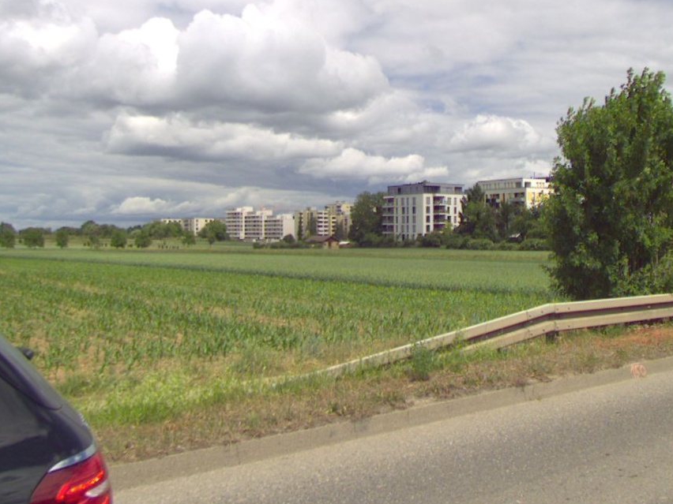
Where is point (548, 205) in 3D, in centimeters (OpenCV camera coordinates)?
(301, -64, 1108)

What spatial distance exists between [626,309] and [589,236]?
1.21 meters

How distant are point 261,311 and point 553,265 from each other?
16802 millimetres

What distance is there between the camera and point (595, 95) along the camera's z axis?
11.7 m

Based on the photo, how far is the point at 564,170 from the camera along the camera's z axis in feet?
35.9

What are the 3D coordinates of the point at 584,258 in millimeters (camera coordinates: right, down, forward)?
(3325, 78, 10448)

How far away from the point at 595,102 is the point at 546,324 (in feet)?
14.8

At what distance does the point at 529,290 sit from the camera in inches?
1340

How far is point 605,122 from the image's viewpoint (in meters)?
10.5

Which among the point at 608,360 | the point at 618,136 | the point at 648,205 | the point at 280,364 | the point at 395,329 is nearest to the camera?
the point at 608,360

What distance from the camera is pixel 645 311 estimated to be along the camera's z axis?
10.1 m

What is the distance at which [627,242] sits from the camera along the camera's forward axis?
10.8m

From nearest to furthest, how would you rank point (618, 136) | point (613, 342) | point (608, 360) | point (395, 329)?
point (608, 360) → point (613, 342) → point (618, 136) → point (395, 329)

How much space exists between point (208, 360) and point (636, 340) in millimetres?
9500

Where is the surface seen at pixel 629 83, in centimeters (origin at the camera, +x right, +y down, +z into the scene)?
(400, -221, 1059)

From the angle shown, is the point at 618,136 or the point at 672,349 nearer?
the point at 672,349

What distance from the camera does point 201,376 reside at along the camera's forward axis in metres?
13.9

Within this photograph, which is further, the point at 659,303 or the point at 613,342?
the point at 659,303

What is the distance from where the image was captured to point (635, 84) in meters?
10.5

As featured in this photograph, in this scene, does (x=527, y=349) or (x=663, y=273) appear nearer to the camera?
(x=527, y=349)

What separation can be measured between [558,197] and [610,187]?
74 cm

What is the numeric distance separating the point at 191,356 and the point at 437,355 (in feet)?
35.4

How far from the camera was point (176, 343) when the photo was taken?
778 inches
